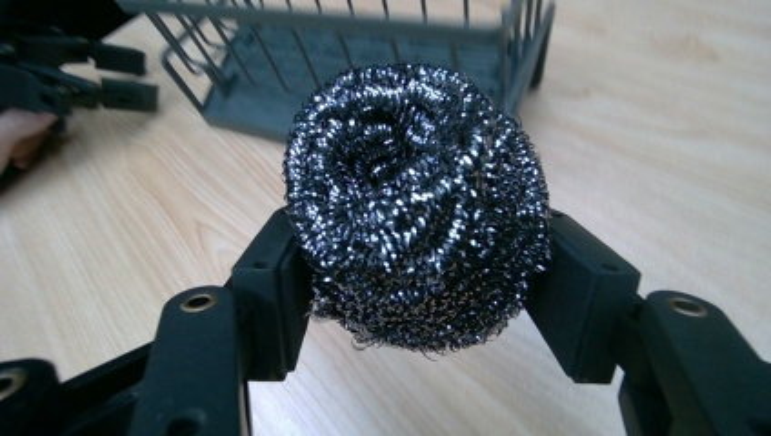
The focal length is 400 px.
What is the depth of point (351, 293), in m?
0.073
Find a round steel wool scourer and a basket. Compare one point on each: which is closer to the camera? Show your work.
Round steel wool scourer: pixel (419, 195), depth ≈ 7.0 cm
Basket: pixel (470, 40), depth ≈ 14.1 cm
Compare the depths: 7.0 < 14.1
Answer: round steel wool scourer
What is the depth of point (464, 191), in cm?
7.0
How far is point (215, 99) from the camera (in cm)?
29.7
